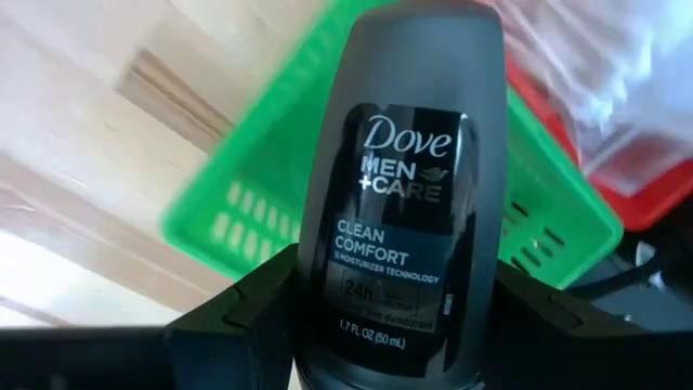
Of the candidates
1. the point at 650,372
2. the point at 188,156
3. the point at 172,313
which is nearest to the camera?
the point at 650,372

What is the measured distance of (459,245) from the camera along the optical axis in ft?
0.22

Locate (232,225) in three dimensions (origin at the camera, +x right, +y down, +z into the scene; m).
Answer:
(-0.046, 0.012, 0.142)

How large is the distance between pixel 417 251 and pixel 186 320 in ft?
0.14

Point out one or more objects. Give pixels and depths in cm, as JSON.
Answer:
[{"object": "dark Dove roll-on bottle", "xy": [417, 184], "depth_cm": 6.5}]

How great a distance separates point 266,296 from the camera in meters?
0.07

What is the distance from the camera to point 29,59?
0.14 metres

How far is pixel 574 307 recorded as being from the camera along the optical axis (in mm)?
66

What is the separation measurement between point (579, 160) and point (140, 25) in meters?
0.18

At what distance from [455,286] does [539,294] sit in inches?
0.78

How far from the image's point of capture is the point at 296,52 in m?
0.10

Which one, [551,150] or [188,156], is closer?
[551,150]

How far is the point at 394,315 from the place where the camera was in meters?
0.07

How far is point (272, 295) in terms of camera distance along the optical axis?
0.07 m

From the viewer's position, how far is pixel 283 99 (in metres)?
0.10

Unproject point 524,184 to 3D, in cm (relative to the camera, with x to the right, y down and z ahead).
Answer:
(9.4, -0.6, 18.4)

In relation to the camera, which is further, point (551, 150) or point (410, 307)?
point (551, 150)

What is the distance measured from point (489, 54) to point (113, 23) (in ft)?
0.47
